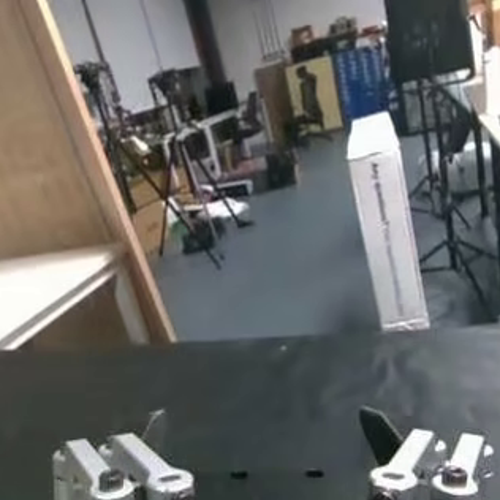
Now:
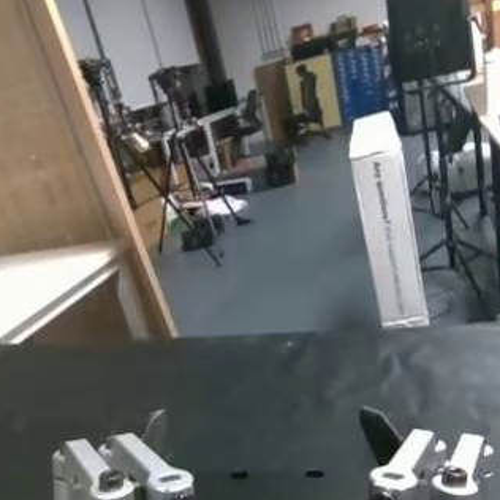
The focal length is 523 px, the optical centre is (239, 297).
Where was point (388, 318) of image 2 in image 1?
[388, 320]
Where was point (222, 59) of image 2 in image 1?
[222, 61]
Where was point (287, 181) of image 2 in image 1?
[288, 182]
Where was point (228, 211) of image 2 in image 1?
[229, 213]
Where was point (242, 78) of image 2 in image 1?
[242, 80]
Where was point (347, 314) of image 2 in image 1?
[348, 316]
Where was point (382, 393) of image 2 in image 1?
[377, 397]
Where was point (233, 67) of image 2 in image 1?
[233, 69]
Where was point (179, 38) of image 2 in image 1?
[179, 41]
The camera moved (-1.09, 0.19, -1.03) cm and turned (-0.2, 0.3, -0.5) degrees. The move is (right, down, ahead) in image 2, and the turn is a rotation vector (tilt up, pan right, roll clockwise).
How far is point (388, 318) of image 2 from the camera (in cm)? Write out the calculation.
Same point in image 1: (388, 320)
Lens distortion: small
With the camera's turn undone = (388, 320) rotated by (0.2, -0.3, 0.5) degrees = (385, 319)
Parallax in x = 385 - 388 = -3 px, too small to triangulate
Estimated depth ~ 129.0 cm
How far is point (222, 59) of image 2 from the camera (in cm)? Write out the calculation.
Same point in image 1: (222, 61)
Lens distortion: small
With the camera's turn undone = (222, 61) rotated by (0.2, -0.3, 0.5) degrees = (221, 59)
Parallax in x = 221 - 222 = -1 px, too small to triangulate
Estimated depth ~ 613.3 cm
